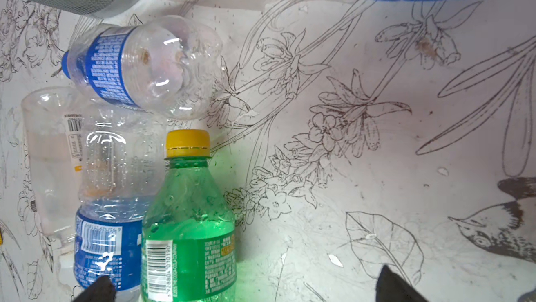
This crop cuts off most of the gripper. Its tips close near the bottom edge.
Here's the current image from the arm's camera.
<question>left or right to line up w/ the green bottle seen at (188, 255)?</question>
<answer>Hmm, left.</answer>
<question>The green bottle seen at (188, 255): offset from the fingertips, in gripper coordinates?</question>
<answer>It's 35 millimeters to the left, 44 millimeters down and 53 millimeters forward in the gripper's frame.</answer>
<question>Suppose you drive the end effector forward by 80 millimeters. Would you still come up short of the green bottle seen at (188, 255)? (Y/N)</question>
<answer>N</answer>
